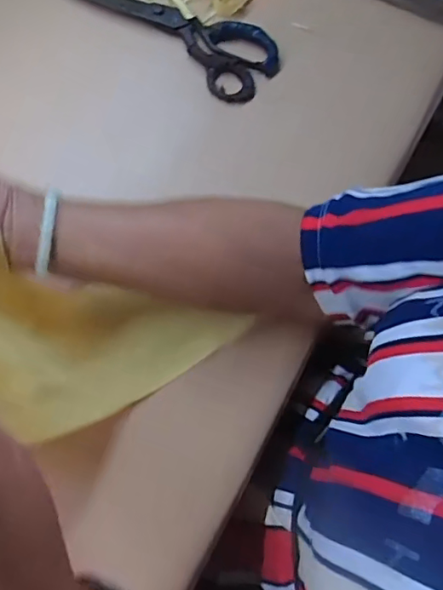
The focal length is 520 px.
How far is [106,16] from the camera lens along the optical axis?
460mm

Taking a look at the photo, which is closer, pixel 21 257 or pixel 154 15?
pixel 21 257

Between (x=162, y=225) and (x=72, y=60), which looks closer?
(x=162, y=225)

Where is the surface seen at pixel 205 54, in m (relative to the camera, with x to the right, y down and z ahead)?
(-0.015, -0.224, 0.453)

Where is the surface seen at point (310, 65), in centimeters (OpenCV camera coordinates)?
(8.2, -21.3, 46.1)

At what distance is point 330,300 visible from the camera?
328 mm

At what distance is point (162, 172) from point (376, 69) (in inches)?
8.80

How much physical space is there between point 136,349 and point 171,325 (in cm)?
3.1

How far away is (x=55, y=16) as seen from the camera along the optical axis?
1.513ft

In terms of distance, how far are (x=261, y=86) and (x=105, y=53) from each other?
15.6 centimetres

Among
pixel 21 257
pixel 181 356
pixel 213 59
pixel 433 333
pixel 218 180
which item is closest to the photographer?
pixel 433 333

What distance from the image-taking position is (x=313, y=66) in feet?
1.510

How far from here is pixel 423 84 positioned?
459 mm

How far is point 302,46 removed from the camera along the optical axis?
0.473 meters

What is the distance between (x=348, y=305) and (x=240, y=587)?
25.6 centimetres

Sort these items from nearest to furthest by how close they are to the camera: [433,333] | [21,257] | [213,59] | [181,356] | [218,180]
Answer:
[433,333]
[21,257]
[181,356]
[213,59]
[218,180]

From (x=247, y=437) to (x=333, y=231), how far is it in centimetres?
16.0

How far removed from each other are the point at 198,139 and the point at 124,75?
9.4cm

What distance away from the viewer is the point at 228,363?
385 millimetres

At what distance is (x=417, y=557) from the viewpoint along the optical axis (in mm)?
222

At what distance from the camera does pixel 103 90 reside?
0.473 m

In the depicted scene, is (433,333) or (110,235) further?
(110,235)

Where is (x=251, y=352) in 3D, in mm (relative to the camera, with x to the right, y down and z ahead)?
(20, 38, 388)
